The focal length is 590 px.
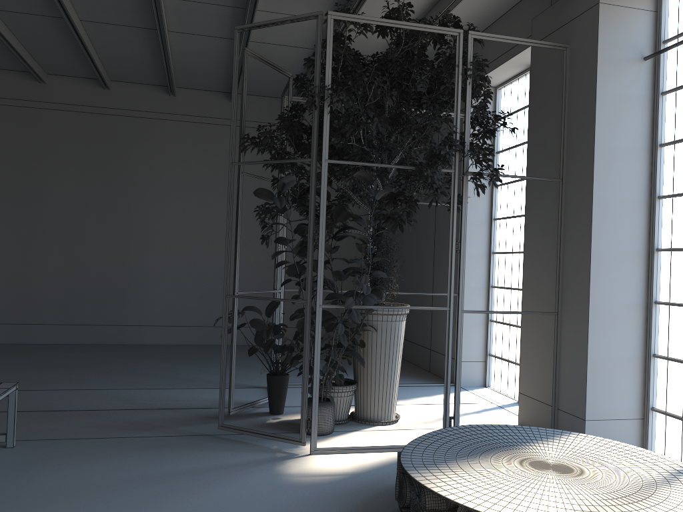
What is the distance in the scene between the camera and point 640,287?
187 inches

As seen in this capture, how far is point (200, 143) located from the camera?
1003cm

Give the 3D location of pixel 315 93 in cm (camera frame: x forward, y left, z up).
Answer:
(458, 20, 126)

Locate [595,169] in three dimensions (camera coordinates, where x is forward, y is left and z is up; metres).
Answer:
(4.66, -2.00, 0.69)

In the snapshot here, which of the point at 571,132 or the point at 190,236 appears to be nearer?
the point at 571,132

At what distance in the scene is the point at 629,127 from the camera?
4.74 meters

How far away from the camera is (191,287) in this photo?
999 centimetres

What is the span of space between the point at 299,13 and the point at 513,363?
4713mm

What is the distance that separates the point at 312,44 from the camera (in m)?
7.74

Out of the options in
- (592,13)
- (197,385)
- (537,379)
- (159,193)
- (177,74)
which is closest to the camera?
(592,13)

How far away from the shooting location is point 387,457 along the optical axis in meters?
4.51

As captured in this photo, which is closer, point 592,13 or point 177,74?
point 592,13

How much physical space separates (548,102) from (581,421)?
2.77 metres

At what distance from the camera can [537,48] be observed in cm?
553

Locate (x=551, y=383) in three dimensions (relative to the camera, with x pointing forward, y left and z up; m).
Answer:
(5.10, -1.81, -1.10)

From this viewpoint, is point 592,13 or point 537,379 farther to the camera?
point 537,379

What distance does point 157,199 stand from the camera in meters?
9.87

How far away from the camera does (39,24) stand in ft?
24.4

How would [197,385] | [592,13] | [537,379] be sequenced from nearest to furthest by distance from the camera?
[592,13]
[537,379]
[197,385]

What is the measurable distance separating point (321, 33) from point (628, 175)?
2684 mm

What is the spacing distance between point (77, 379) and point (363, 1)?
209 inches

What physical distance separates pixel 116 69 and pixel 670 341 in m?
8.30

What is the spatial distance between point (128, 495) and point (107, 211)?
22.8 feet
